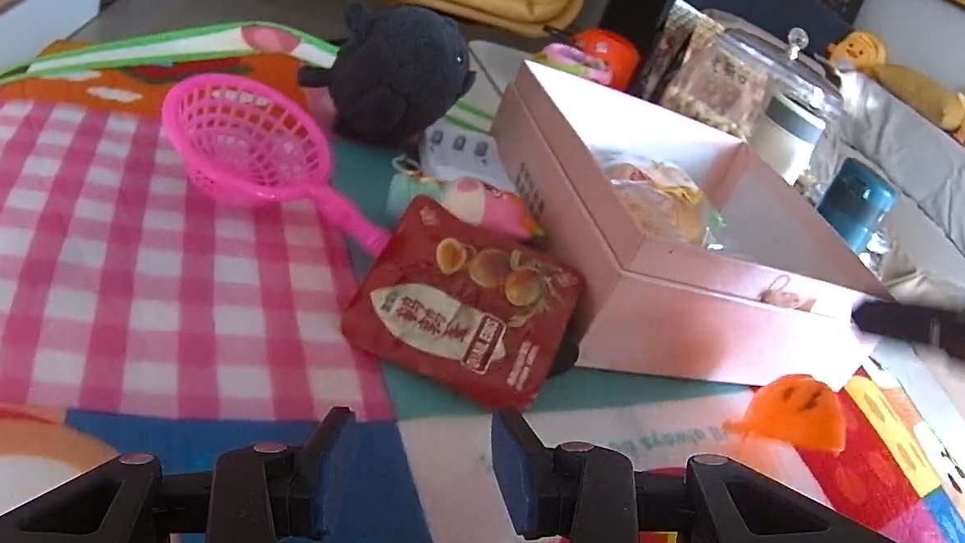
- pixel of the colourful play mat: column 35, row 240
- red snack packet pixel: column 462, row 307
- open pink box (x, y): column 649, row 296
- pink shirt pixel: not visible
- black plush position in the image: column 402, row 66
